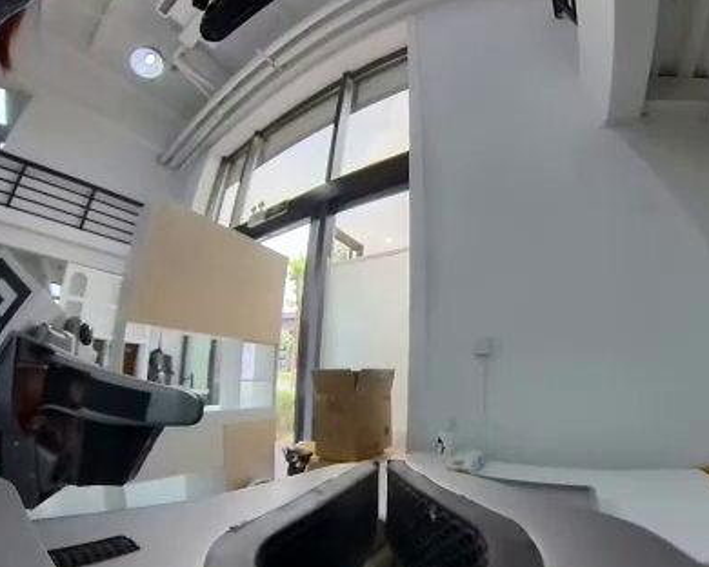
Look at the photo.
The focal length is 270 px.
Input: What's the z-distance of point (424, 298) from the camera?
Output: around 132.7 cm
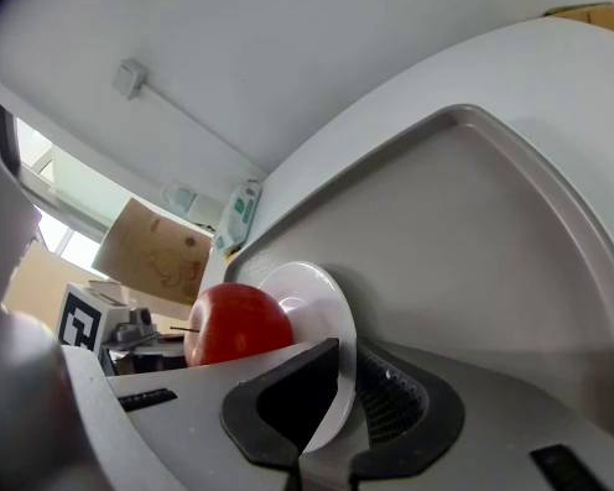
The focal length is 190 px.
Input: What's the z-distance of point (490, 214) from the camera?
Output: around 7.0 cm
